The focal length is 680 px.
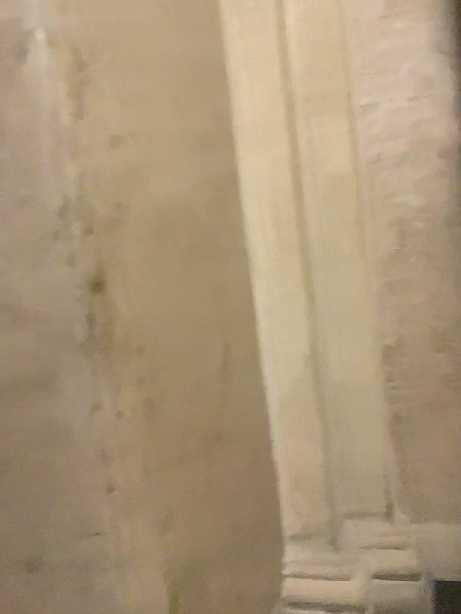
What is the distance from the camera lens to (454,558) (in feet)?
8.47

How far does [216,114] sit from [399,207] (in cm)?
75

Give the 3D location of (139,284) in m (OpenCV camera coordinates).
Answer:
(-0.20, -0.05, 1.52)

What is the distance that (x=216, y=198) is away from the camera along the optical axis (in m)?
2.08

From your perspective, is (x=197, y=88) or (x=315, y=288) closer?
(x=197, y=88)

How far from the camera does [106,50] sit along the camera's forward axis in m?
1.43

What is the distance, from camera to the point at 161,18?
69.2 inches

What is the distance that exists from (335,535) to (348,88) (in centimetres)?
156

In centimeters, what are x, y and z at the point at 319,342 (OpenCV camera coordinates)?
(31, 12, 238)

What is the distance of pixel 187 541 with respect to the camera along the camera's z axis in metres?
1.67

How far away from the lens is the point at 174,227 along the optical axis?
1745mm

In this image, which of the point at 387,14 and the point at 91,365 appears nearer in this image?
the point at 91,365

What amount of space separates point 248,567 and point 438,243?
125 cm

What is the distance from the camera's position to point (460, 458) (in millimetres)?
2520

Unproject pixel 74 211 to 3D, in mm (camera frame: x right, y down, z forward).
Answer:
(-294, -181, 1277)

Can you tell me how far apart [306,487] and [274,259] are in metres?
0.77

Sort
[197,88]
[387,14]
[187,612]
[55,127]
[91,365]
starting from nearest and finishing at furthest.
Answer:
[55,127]
[91,365]
[187,612]
[197,88]
[387,14]

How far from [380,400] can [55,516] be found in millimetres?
1498

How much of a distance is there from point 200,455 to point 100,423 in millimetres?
536

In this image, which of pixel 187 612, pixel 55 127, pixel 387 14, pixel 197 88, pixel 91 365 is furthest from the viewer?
pixel 387 14

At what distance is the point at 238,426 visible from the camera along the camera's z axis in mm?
2140

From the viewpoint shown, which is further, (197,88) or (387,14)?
(387,14)

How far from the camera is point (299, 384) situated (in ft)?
7.48
